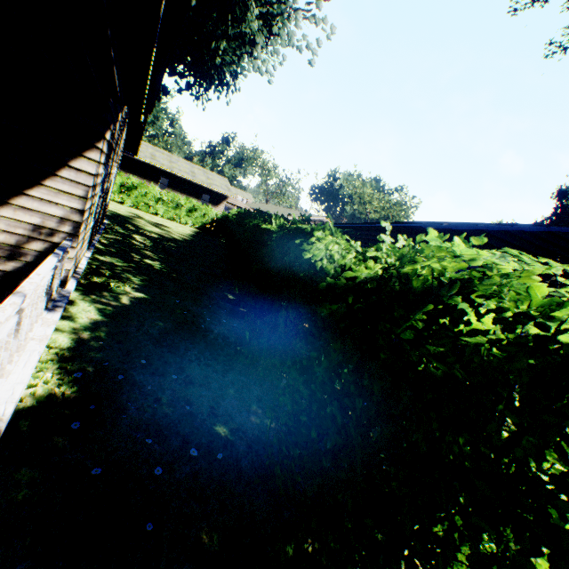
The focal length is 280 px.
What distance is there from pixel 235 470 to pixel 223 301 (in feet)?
19.9

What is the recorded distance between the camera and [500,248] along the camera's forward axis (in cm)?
965

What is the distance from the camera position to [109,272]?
7.64m

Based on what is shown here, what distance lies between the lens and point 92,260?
810 centimetres

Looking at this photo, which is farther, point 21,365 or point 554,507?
point 21,365

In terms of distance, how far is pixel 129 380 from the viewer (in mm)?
4008

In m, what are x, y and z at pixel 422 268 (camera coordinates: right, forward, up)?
(0.98, 2.02, 0.11)

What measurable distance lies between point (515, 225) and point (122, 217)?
19254mm

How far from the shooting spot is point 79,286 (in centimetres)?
625

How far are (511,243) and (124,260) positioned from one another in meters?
12.9

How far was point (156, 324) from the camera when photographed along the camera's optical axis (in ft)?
19.3

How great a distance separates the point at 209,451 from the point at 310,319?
1.98 metres

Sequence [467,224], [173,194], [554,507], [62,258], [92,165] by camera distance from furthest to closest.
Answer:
1. [173,194]
2. [467,224]
3. [92,165]
4. [62,258]
5. [554,507]

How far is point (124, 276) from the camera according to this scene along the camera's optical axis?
7.92m

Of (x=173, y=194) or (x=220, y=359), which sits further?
(x=173, y=194)

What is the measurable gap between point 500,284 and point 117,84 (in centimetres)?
428

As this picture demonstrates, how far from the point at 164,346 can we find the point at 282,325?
2468mm

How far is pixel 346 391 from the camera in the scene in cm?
226

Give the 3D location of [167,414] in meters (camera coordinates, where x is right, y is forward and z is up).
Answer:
(-1.51, 3.67, -1.68)

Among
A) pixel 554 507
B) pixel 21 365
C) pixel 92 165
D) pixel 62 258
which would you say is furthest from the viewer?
pixel 92 165

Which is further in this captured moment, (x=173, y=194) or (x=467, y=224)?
(x=173, y=194)

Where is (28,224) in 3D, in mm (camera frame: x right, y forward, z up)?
(-4444, 4930, 1040)

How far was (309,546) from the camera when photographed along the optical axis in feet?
9.02
